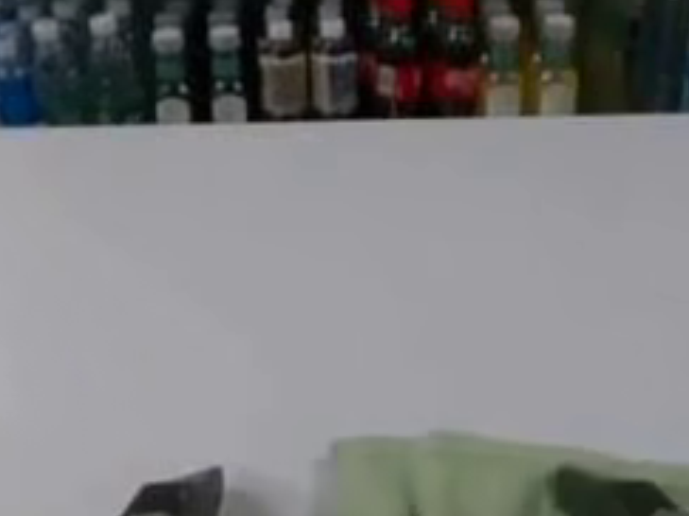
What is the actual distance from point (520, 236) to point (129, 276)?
5.35 inches

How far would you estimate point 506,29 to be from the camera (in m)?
1.201

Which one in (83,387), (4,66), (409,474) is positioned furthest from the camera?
(4,66)

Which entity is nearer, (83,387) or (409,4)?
(83,387)

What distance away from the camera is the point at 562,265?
1.029 ft

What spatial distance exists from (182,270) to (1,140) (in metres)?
0.144

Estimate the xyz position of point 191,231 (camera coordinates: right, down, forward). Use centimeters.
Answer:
(-5.6, -1.0, 33.9)

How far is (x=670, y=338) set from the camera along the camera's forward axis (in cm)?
27.9

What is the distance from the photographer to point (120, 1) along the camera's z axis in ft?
4.133

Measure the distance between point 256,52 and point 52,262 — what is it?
0.950m

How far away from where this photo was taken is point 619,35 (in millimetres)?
1161

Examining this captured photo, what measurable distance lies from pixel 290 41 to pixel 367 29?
10.8 cm

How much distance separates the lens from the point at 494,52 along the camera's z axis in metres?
1.213

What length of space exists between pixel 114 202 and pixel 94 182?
20 mm

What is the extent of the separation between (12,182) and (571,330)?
8.92 inches

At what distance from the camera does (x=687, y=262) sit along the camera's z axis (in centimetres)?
31.3

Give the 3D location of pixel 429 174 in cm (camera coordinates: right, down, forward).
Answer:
(3.4, -3.3, 37.2)

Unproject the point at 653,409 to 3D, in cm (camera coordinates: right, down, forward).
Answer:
(8.4, 4.1, 25.3)

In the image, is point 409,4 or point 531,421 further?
point 409,4

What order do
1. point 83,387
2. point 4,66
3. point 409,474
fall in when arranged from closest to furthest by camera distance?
point 409,474, point 83,387, point 4,66

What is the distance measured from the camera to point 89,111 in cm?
124.4

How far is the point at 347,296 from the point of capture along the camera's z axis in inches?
11.87
